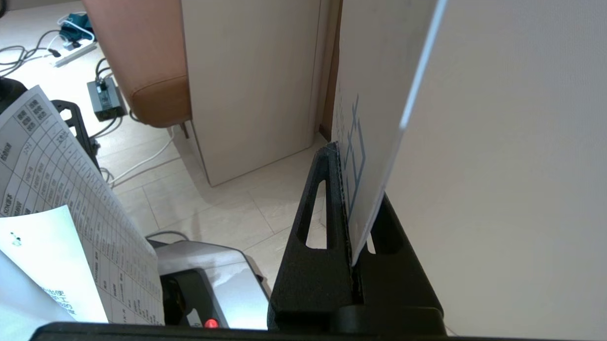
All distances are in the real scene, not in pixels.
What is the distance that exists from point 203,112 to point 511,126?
2.415 feet

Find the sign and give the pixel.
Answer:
[371, 141]

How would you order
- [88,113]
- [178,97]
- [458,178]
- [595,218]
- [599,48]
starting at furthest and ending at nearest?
1. [88,113]
2. [178,97]
3. [458,178]
4. [595,218]
5. [599,48]

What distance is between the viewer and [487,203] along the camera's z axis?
522mm

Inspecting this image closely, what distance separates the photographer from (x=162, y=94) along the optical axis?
805 millimetres

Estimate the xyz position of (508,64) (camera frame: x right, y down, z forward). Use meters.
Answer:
(0.255, -0.132, 0.389)

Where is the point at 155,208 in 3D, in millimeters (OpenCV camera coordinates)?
(-495, 127, 1069)

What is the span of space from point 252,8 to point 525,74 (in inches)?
23.96

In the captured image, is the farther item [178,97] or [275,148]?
[275,148]

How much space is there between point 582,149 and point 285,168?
887mm

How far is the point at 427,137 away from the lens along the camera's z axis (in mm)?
542

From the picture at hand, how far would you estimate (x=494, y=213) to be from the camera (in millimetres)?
523

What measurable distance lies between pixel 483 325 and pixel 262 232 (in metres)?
0.63

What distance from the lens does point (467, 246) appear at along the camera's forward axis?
61.0cm

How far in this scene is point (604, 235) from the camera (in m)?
0.41

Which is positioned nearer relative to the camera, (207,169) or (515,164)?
(515,164)

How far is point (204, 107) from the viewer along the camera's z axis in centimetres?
87.8

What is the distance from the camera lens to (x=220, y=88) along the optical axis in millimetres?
866
